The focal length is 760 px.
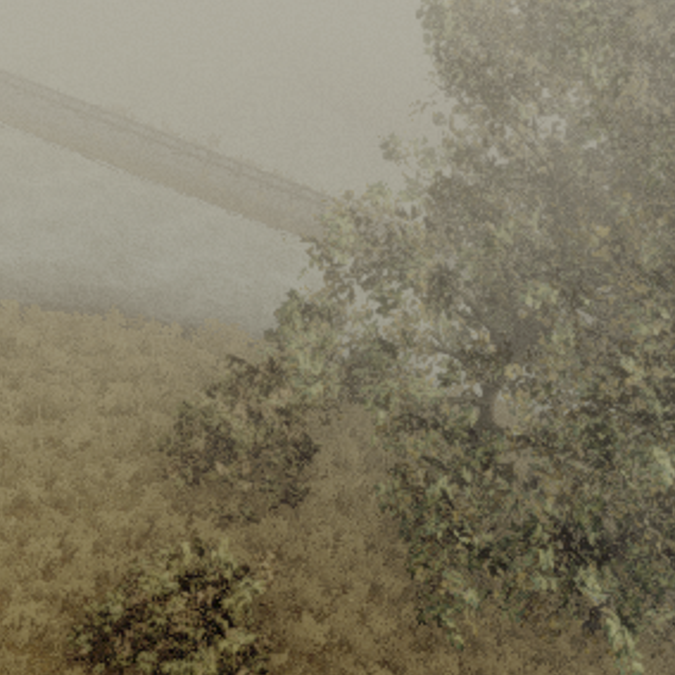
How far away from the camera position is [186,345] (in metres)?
20.6

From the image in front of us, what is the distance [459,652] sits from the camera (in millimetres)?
15667

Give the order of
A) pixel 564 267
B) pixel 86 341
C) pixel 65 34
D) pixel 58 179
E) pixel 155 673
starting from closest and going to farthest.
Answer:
1. pixel 155 673
2. pixel 564 267
3. pixel 86 341
4. pixel 58 179
5. pixel 65 34

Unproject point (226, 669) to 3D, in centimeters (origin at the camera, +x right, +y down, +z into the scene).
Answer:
(-175, 518, 1271)

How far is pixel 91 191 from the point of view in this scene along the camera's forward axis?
28.7 metres

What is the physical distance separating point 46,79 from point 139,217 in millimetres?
16445

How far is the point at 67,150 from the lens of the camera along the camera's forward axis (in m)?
31.3

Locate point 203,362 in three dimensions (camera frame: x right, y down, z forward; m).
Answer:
(-3.51, 0.55, 20.10)

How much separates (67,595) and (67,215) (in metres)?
16.3

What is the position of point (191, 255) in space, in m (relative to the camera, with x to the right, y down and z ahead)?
(-5.24, -3.06, 27.13)

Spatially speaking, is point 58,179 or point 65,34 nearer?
point 58,179

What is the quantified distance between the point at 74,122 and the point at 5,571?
2469 centimetres

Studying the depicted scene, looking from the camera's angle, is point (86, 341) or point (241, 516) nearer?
point (241, 516)

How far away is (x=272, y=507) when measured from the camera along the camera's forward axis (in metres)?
16.4

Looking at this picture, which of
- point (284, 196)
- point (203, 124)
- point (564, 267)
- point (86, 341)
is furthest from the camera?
point (203, 124)

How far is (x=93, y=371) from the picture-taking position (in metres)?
18.7

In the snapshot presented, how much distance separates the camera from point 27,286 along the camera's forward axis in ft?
69.1

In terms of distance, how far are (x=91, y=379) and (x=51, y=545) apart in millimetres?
5743

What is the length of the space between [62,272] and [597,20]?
1703cm

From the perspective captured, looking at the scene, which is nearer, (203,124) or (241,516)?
(241,516)

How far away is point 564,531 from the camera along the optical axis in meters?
12.5
